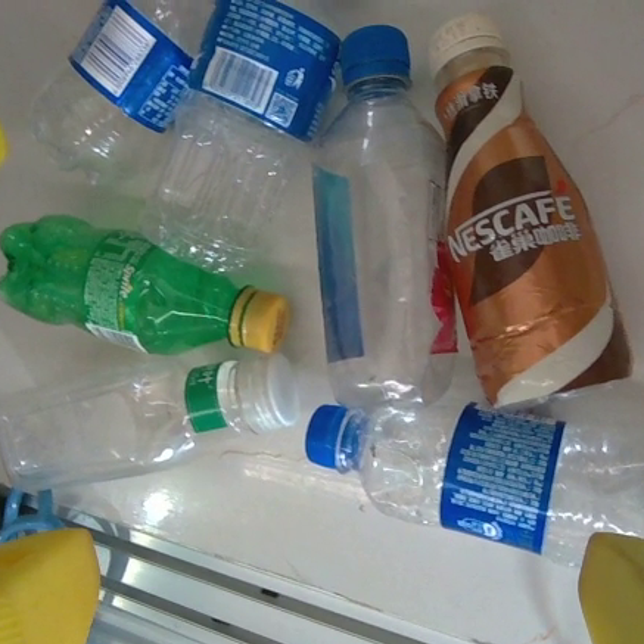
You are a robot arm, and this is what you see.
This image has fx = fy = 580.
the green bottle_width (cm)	5.3
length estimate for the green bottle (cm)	16.0
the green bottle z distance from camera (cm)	28.4
